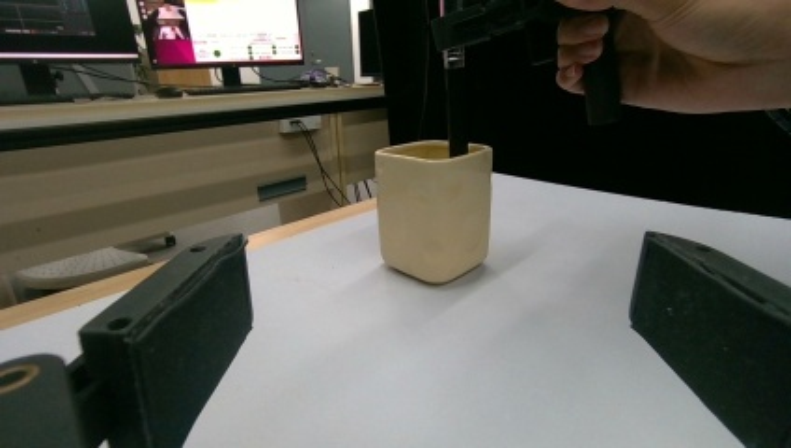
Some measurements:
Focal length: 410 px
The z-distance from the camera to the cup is 12.5 in.
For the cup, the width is 3.8 in.
